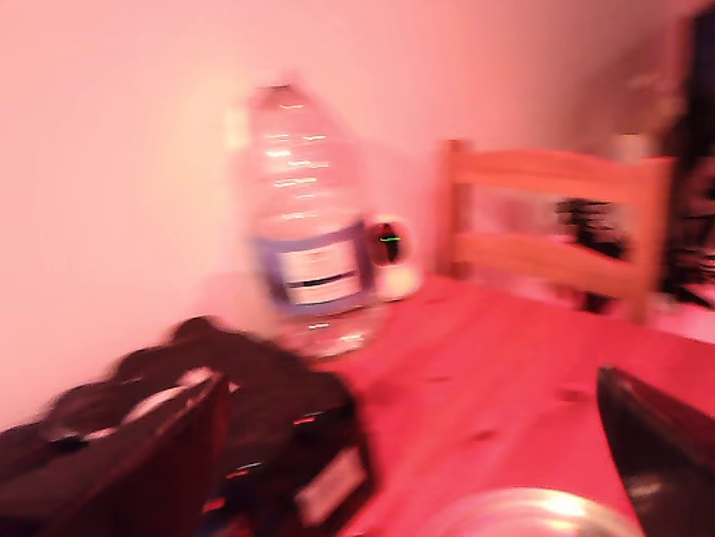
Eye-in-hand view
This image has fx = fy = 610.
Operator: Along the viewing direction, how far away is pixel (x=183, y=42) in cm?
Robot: 64.5 centimetres.
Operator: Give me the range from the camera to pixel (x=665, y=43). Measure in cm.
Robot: 178.5 centimetres.
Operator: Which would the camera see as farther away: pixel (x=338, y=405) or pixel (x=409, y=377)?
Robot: Pixel (x=409, y=377).
